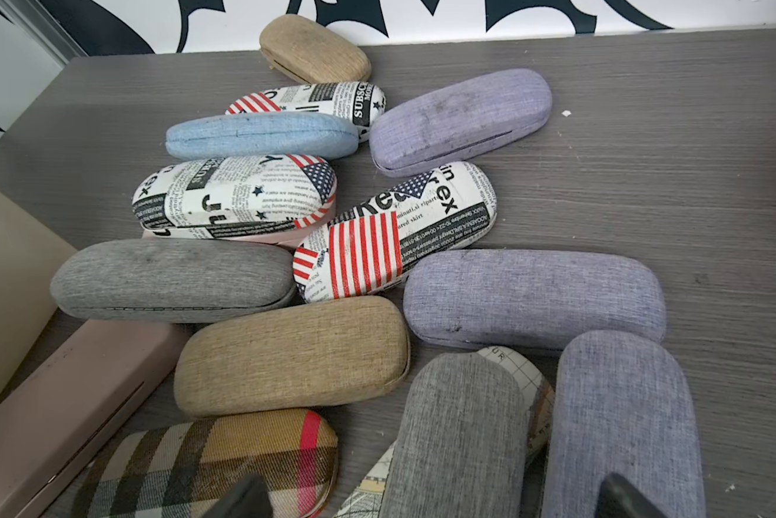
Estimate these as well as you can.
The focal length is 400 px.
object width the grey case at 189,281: 2.3 inches
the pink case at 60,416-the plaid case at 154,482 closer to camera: The plaid case
